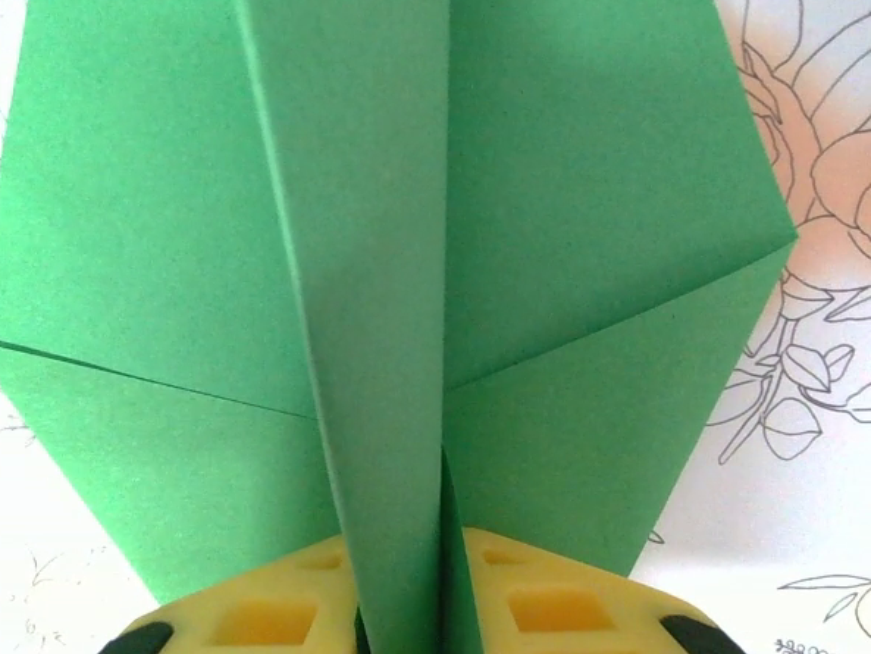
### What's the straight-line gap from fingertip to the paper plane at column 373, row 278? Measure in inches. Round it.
2 inches

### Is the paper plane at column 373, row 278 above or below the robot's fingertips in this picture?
above

